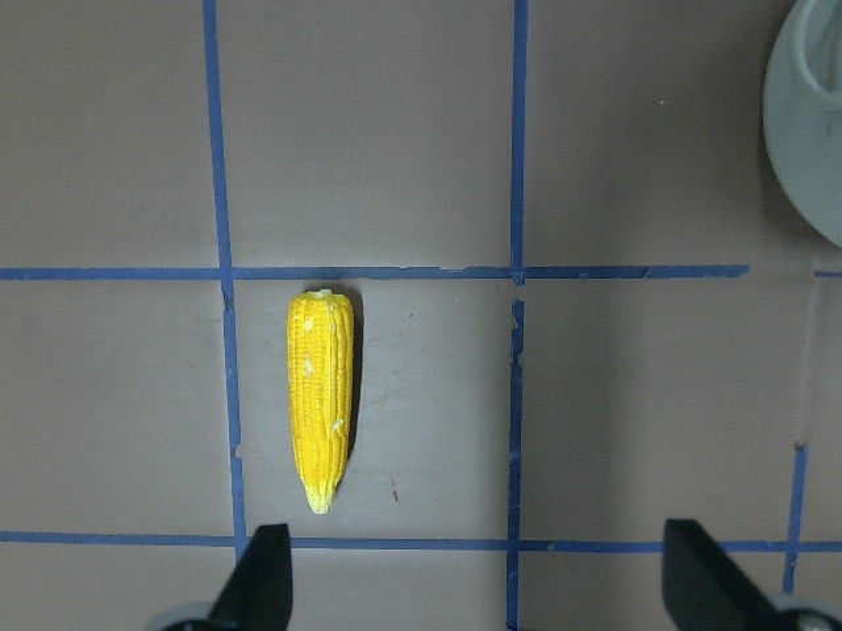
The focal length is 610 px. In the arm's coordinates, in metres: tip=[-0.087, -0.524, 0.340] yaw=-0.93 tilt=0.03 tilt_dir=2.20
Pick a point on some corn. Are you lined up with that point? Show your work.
Corn: at (320, 321)
Spot straight below the gripper: (453, 338)
Offset right in the image ≈ -0.102 m
Offset up in the image ≈ 0.022 m
Image right, in the arm's axes = (cos(yaw), sin(yaw)) = (cos(-0.93), sin(-0.93)) = (0.598, -0.802)
Image up, in the arm's axes = (-sin(yaw), cos(yaw)) = (0.802, 0.598)
Move = offset right × image right + offset up × image up = -0.102 × (0.598, -0.802) + 0.022 × (0.802, 0.598) = (-0.043, 0.095) m
Goal = tip + move = (-0.087, -0.524) + (-0.043, 0.095) = (-0.130, -0.429) m
Distance to move = √((-0.043)² + 0.095²) = 0.104 m
Lined up (within 0.02 m)? 0.104 ≥ 0.02, so no
